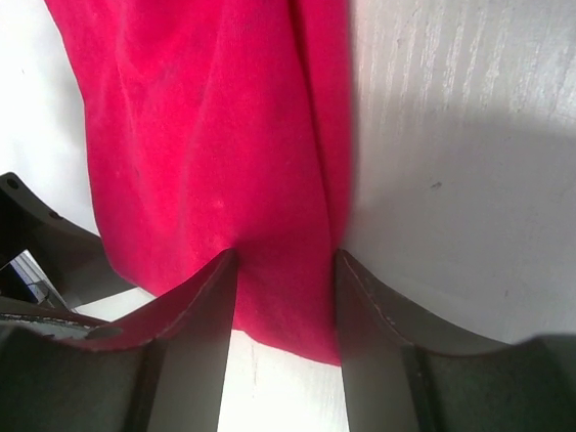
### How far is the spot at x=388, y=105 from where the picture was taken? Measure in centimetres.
12.6cm

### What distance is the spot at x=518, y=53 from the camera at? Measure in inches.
3.9in

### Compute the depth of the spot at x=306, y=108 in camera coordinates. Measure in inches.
5.2in

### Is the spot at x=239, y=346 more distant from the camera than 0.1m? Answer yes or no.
Yes

